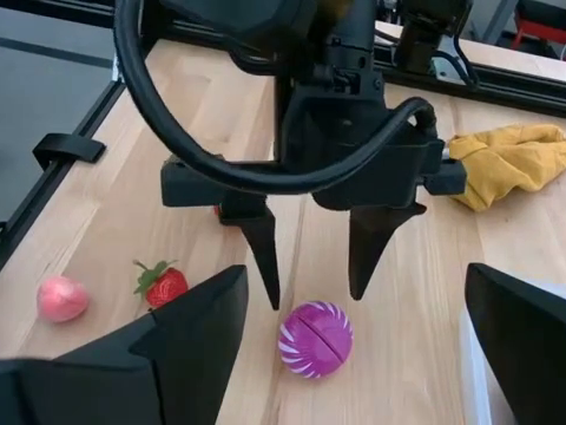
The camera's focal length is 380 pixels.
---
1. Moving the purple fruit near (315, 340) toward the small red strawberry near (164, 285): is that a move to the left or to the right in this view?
left
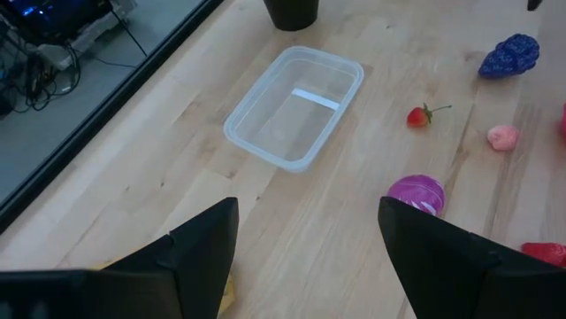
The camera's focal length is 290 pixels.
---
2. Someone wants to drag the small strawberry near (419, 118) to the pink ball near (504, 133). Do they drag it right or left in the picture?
right
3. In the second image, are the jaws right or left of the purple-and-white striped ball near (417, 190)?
left
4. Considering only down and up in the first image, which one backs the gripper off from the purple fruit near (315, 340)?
up
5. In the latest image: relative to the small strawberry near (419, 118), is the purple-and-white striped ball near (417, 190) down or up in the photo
down
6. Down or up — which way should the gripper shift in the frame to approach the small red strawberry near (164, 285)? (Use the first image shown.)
down
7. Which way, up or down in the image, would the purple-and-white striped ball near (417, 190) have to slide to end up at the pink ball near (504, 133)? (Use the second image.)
up
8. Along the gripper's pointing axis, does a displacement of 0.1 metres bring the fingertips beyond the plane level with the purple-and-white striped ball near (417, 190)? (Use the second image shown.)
No
